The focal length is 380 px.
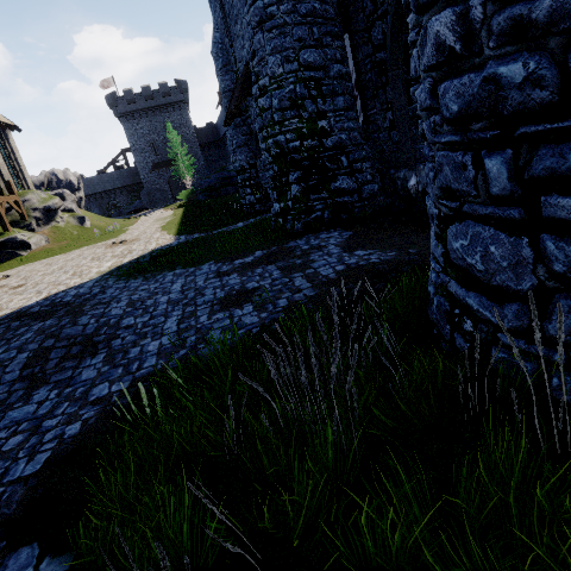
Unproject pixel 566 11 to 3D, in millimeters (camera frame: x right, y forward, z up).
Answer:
(1915, 2411, 1867)

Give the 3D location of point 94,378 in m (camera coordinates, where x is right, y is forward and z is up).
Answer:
(-3.03, 6.30, -1.47)

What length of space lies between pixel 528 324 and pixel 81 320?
28.3ft

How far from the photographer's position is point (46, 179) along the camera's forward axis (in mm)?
35088

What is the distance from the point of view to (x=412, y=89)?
4.18 meters

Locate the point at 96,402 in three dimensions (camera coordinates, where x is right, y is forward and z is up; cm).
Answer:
(-262, 553, -162)

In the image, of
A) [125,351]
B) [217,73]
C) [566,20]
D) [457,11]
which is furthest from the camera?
[217,73]

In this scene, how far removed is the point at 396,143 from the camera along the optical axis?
12632 millimetres

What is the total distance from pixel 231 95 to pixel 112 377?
17.0 meters

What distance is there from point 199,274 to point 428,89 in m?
8.63

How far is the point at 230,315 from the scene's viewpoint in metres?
7.37

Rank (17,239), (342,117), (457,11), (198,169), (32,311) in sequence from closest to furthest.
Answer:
(457,11)
(32,311)
(342,117)
(17,239)
(198,169)

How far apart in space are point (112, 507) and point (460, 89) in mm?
4709

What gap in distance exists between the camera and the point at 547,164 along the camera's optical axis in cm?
280

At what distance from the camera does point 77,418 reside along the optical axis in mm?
5202

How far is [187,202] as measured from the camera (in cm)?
4637

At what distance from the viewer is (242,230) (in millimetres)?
16809

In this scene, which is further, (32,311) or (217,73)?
(217,73)

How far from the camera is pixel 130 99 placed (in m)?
55.3

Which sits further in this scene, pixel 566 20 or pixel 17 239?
pixel 17 239

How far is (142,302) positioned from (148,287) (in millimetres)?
1516

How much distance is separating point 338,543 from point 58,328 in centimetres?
793
